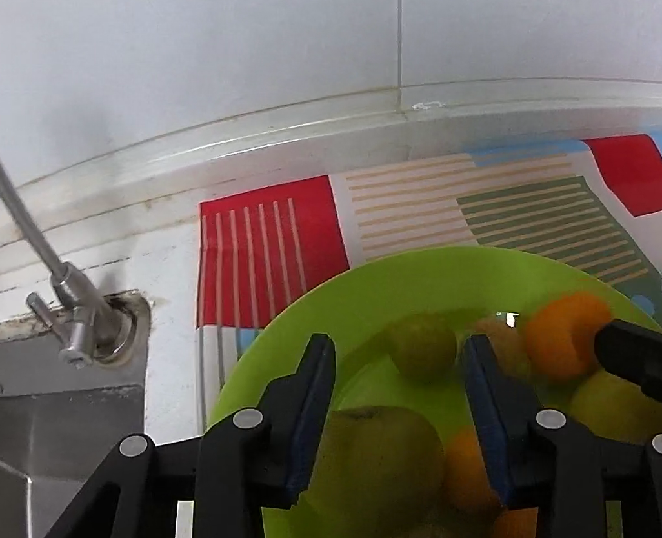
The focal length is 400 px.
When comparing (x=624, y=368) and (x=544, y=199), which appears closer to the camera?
(x=624, y=368)

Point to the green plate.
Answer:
[288,361]

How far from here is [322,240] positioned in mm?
232

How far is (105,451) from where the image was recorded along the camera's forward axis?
0.609 feet

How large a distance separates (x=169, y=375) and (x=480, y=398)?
0.530 feet

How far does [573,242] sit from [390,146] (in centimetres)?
13.8

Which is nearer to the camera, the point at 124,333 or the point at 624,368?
the point at 624,368

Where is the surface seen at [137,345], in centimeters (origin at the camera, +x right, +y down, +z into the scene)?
(-12.1, 4.8, 22.2)

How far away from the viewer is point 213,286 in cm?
21.0

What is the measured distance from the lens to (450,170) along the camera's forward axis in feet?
0.84

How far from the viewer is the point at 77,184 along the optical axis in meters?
0.24

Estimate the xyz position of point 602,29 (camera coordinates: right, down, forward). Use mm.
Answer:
(203, -186, 212)

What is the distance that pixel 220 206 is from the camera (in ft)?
0.83

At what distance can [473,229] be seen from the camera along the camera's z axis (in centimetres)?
22.8

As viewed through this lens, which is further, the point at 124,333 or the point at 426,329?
the point at 124,333

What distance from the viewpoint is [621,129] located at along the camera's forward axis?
0.26m

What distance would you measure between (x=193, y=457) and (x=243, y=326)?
0.12 metres

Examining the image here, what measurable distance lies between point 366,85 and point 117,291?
0.21 metres
